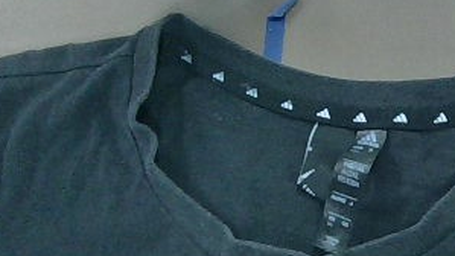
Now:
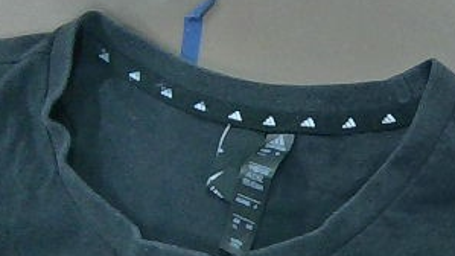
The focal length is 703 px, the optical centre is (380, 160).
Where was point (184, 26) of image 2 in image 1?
[267, 26]
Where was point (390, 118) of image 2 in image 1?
out of view
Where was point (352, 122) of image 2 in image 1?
[443, 117]
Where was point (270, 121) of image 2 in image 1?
[360, 117]
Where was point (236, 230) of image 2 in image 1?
[332, 228]
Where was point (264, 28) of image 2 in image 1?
[348, 25]
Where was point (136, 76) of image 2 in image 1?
[220, 77]
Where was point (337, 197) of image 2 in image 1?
[431, 192]
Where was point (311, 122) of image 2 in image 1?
[403, 118]
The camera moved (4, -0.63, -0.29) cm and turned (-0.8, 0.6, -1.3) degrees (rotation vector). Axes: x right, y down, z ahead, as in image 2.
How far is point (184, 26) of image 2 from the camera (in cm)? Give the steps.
In image 1: (267, 26)
Lens distortion: small
Corrected for the turn = (267, 26) rotated by (0.8, -0.6, 1.3) degrees = (262, 13)
Parallax in x = 262 - 184 = 78 px
Pixels from centre = 262 - 380 = -118 px
Depth = (focal length * move right - pixels from centre * move ahead) / parallax = (703 * 4 - (-118) * (-0.29)) / 78 = (2812 - 34.22) / 78 = 2777.78 / 78 = 35.6 cm
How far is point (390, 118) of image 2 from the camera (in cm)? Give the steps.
In image 1: out of view, so can't triangulate
Depth ≈ 33.1 cm
